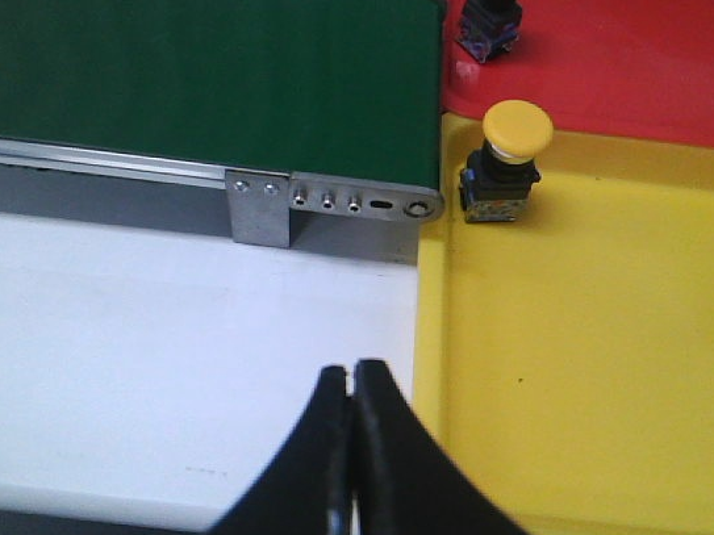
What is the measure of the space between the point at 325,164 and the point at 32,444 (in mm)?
197

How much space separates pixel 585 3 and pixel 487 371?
33.1 cm

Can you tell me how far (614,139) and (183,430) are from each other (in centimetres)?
30.5

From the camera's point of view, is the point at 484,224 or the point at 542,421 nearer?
the point at 542,421

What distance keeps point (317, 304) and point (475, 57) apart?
231 millimetres

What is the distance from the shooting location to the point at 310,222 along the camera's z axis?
1.298 ft

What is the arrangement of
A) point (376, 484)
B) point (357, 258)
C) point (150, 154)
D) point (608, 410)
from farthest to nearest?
point (357, 258) → point (608, 410) → point (150, 154) → point (376, 484)

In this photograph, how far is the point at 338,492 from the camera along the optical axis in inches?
3.00

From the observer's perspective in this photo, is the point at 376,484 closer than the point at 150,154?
Yes

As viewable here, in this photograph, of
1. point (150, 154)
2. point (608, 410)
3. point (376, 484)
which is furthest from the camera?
point (608, 410)

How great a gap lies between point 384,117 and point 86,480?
23.5 centimetres

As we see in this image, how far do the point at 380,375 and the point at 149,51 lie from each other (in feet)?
1.02

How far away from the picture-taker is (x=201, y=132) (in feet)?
1.10

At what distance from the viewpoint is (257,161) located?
328 mm

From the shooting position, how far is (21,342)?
0.34 meters

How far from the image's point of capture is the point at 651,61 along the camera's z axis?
486mm

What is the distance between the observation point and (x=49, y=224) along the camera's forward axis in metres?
0.38

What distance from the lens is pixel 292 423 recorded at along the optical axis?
33.4 cm

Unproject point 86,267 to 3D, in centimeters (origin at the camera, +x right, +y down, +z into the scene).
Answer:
(-15.4, 0.0, 36.8)

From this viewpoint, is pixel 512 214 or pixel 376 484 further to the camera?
pixel 512 214

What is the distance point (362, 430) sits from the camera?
9.0cm

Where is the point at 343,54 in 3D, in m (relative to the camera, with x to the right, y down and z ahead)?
(-0.008, -0.124, 0.371)

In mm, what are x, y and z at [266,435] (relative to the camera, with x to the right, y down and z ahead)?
(-46, 84, 330)
